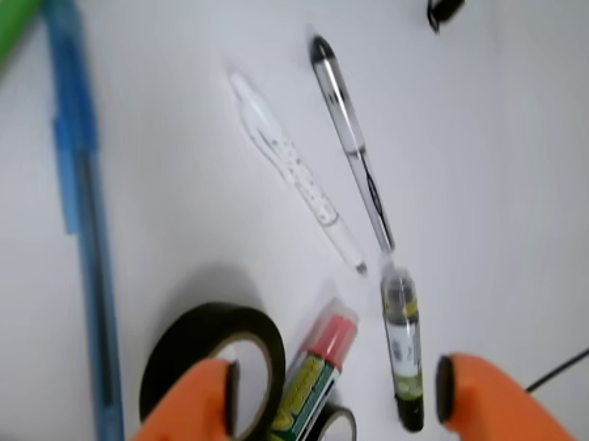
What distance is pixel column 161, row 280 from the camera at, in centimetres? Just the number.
15.6

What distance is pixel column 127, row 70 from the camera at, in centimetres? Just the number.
14.8

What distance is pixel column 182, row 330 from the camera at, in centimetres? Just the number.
15.8

